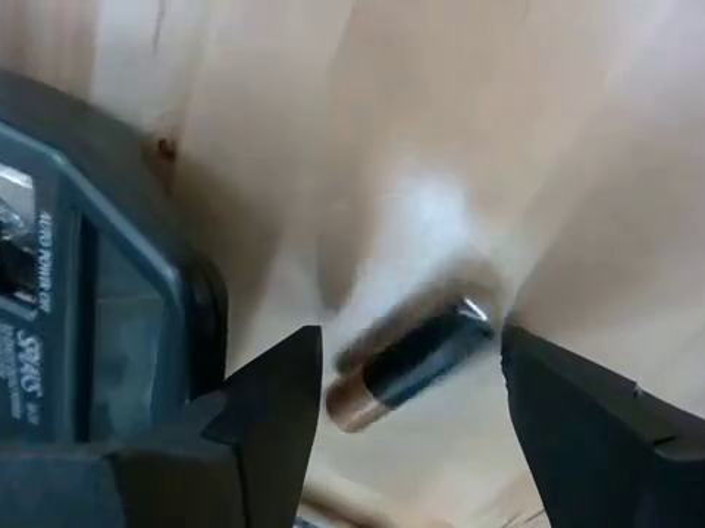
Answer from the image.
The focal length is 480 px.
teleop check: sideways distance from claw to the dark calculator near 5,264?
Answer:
77 millimetres left.
